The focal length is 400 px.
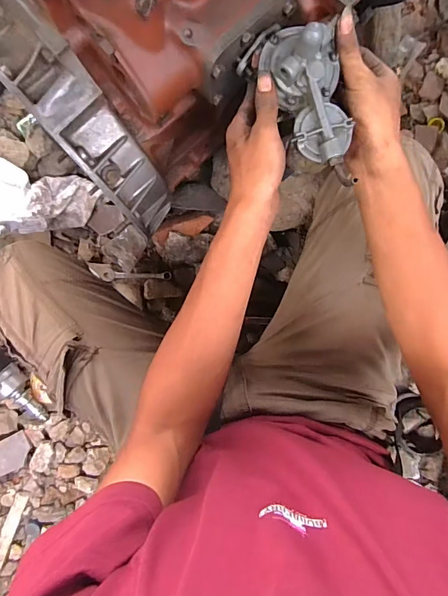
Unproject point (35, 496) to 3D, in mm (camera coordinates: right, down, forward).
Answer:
(-369, 391, 777)

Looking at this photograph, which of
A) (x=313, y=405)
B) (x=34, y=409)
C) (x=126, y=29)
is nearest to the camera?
(x=126, y=29)

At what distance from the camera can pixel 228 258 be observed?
37.7cm

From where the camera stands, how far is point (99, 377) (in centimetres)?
50.6

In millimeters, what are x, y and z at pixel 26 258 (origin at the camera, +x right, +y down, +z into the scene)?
(-278, -56, 557)

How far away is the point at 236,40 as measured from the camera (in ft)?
1.233

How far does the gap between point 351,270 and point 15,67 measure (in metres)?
0.441

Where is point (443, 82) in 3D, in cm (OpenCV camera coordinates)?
(42.2, -41.5, 75.9)

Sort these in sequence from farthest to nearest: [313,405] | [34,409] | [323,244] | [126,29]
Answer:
1. [34,409]
2. [323,244]
3. [313,405]
4. [126,29]

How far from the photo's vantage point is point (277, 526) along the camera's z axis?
0.253 meters

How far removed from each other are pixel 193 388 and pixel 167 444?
0.181 feet

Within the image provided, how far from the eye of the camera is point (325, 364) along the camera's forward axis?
51.0 centimetres

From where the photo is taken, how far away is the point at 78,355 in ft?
1.660

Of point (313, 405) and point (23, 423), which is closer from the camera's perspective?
point (313, 405)

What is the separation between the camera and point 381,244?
40.0cm

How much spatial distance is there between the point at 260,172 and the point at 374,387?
0.308m

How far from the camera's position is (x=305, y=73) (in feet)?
1.184

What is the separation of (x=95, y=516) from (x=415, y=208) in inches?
14.91

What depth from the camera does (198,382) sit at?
38.0 cm

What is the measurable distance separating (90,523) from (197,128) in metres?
0.504

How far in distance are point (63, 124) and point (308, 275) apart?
347 millimetres

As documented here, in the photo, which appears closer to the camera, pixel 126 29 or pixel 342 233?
pixel 126 29

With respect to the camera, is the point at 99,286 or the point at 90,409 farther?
the point at 99,286
